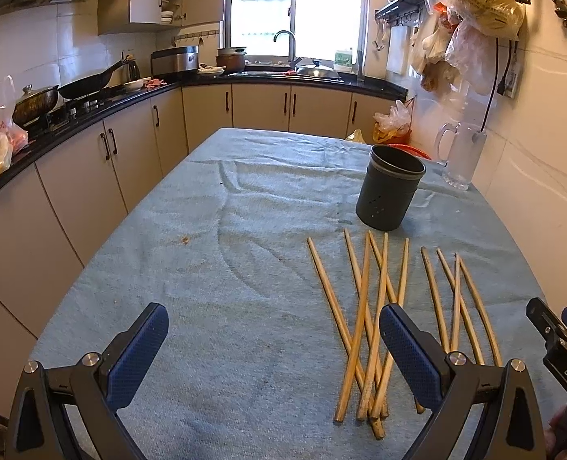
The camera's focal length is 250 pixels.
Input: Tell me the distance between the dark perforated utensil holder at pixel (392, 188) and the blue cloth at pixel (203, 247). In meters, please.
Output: approx. 0.248 meters
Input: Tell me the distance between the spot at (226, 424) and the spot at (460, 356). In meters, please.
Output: approx. 0.165 meters
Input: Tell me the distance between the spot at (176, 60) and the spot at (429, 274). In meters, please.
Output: approx. 1.729 meters
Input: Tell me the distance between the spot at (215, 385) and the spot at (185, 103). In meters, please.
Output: approx. 1.721 meters
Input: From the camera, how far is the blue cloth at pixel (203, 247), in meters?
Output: approx. 0.290 meters
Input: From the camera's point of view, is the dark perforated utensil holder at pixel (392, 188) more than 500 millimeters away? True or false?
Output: false
